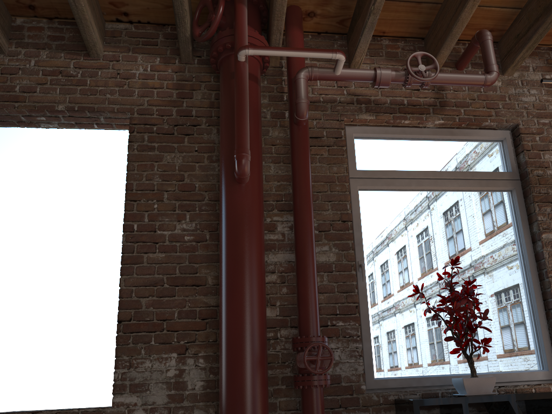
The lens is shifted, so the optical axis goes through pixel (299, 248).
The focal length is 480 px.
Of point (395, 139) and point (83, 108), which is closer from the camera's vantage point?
point (83, 108)

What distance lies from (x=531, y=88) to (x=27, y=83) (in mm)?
3505

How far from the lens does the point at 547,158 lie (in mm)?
3391

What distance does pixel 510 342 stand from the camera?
3.06m

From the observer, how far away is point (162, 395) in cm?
262

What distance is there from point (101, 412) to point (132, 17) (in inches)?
99.0

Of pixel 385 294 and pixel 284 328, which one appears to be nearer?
pixel 284 328

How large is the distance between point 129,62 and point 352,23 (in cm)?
154

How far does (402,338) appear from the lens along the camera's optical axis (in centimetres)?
298

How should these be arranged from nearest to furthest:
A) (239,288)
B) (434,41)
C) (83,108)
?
1. (239,288)
2. (83,108)
3. (434,41)

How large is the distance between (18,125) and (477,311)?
3272 millimetres

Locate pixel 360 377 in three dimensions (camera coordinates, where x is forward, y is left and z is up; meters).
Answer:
(2.79, -0.36, -0.76)

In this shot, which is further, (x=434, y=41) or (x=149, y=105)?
(x=434, y=41)

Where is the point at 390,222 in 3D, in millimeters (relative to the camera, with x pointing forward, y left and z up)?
(3192, -609, 173)

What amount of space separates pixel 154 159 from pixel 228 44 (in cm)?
84

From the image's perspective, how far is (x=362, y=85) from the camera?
3362 mm

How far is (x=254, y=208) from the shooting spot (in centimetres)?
268

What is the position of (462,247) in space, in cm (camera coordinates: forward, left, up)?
(321, -110, 0)

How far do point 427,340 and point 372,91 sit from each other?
175 cm

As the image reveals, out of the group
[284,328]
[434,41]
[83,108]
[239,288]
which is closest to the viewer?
[239,288]

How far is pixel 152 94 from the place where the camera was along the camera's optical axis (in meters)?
3.12

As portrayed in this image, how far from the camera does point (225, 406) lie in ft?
7.84

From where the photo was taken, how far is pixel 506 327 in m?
3.09
